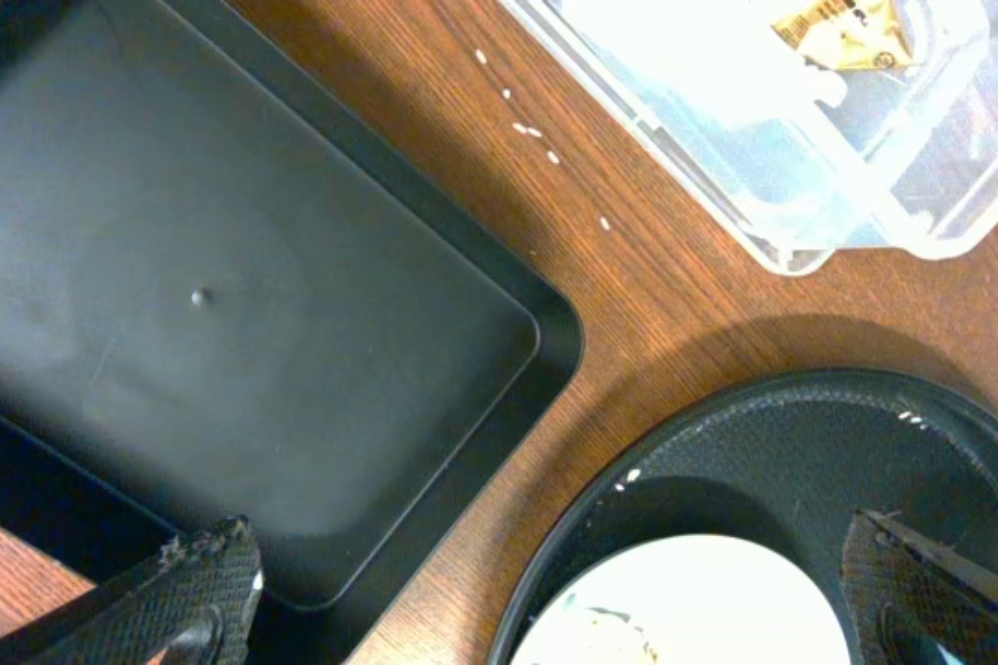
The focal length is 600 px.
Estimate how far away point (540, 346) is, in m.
0.280
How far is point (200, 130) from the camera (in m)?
0.244
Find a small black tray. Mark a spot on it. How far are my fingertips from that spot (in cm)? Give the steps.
Where the fingertips would meet: pixel (550, 545), depth ≈ 9.5 cm
Small black tray: pixel (268, 348), depth ≈ 25.3 cm
Forward = object depth - fingertip depth = 25.3 - 9.5 = 15.8 cm
Right of the fingertips ≈ -12.1 cm
Down from the fingertips ≈ -2.8 cm
Total distance = sqrt(forward^2 + right^2 + down^2) = sqrt(15.8^2 + (-12.1)^2 + (-2.8)^2) = 20.1 cm
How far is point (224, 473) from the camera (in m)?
0.251
